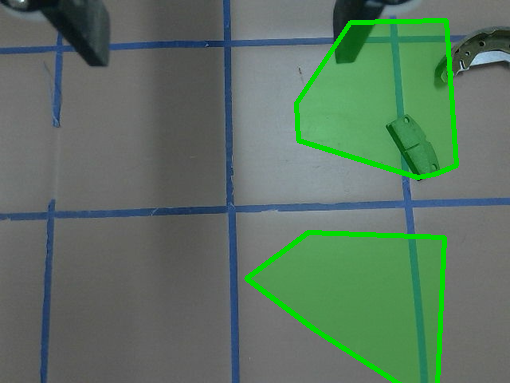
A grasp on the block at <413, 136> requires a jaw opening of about 40 mm.
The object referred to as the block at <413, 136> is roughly 89 mm long.
